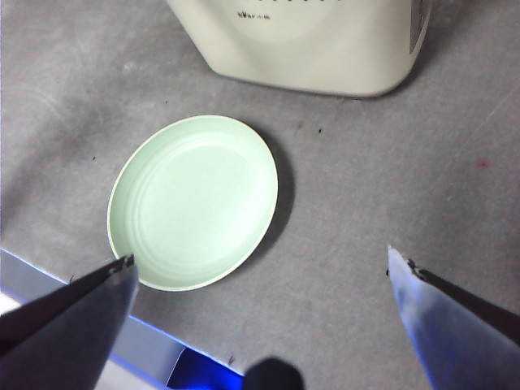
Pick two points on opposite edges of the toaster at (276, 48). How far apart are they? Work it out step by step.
Physical size ≈ 23.2 cm
Edge pixels: (197, 48), (419, 48)
Size in the image = 419 - 197 = 222 px
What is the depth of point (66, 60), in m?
0.575
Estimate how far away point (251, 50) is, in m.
0.368
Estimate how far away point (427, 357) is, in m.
0.109
